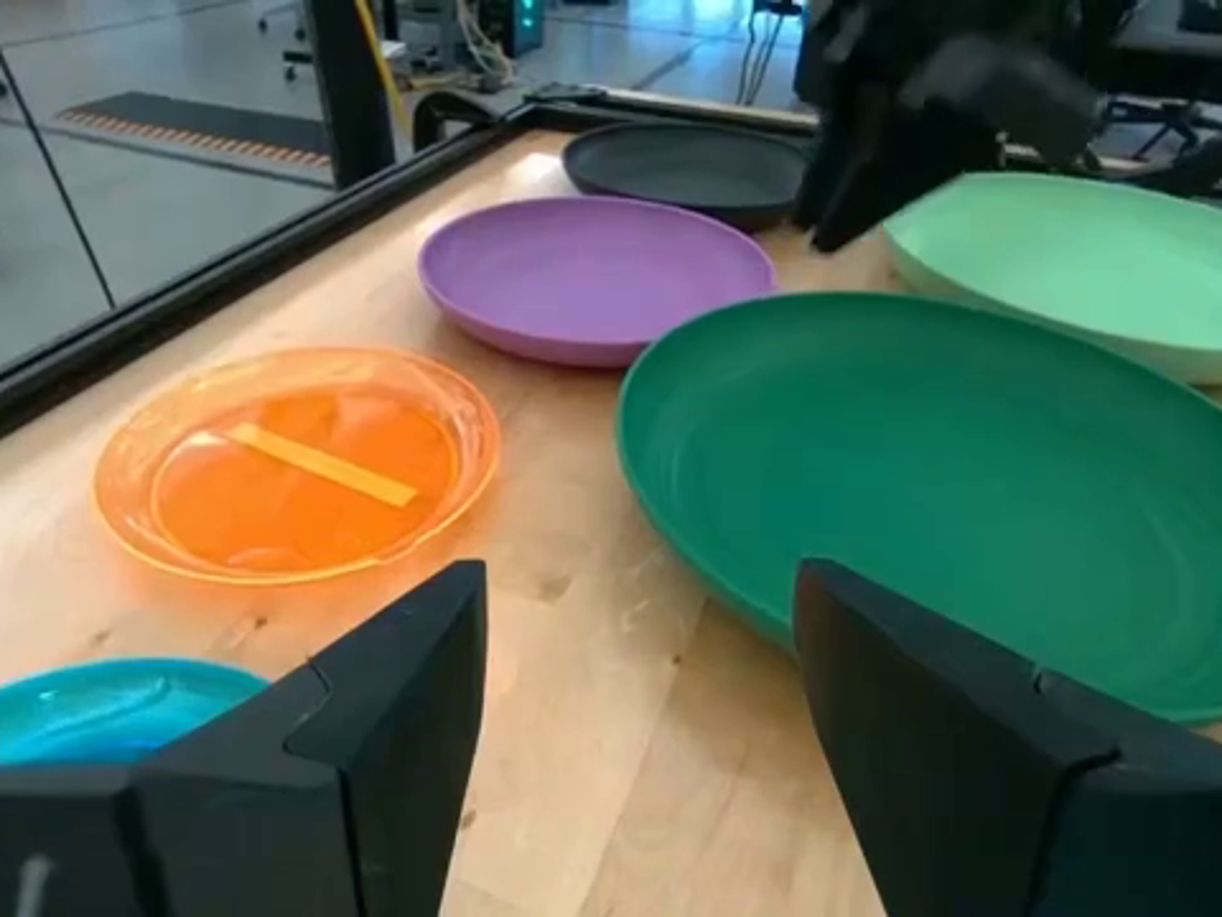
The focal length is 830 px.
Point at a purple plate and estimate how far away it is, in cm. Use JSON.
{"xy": [566, 276], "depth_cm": 48.2}
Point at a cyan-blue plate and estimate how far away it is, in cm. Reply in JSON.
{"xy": [90, 714], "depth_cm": 23.2}
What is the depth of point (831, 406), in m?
0.381
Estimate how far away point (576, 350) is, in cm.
39.3
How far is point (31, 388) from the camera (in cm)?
36.5
